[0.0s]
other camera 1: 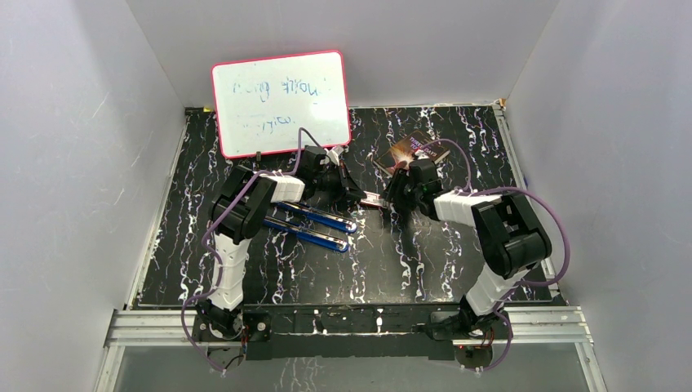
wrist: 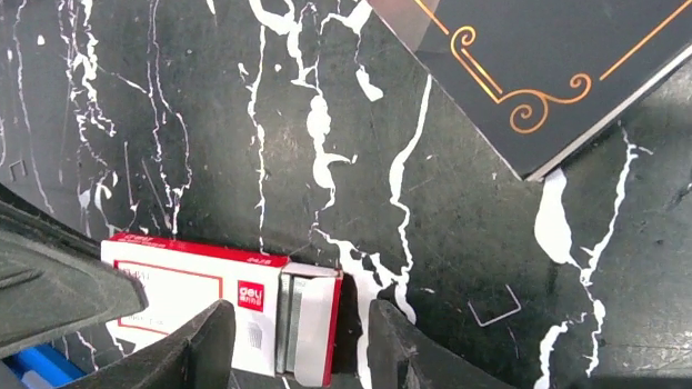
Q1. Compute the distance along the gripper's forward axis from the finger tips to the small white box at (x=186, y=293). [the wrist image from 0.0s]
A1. 0.5 inches

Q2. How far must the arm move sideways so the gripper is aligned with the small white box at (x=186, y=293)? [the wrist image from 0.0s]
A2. 1.5 inches left

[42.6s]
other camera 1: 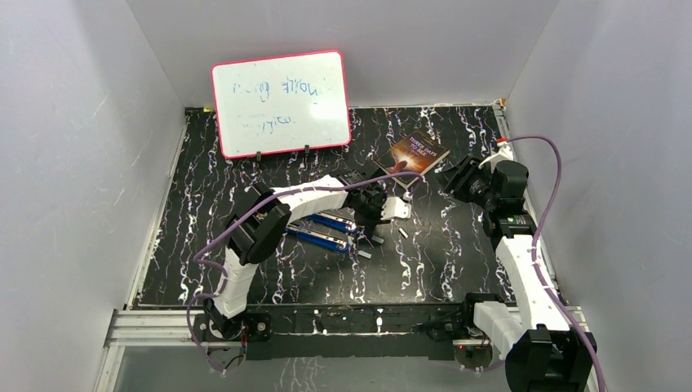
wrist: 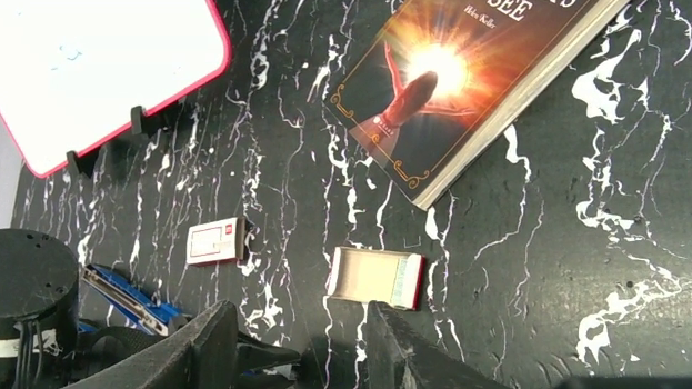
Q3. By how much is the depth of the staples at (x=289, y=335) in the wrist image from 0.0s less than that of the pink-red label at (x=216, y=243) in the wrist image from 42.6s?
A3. 12.0 inches

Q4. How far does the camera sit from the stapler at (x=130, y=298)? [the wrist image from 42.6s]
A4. 20.2 inches

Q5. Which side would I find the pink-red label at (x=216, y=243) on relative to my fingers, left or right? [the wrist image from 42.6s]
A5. left

